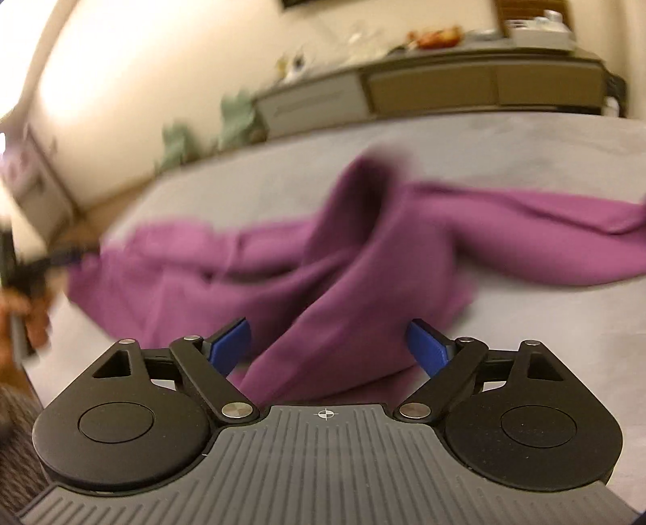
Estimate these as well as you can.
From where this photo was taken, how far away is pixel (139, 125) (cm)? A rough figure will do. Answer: 213 centimetres
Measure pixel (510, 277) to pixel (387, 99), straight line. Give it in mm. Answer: 1200 millimetres
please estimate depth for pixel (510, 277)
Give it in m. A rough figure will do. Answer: 0.21 metres
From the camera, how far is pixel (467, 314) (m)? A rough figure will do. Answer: 0.20 metres
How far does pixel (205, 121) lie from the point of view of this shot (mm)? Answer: 1960 millimetres
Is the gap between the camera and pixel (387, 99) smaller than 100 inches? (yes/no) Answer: yes
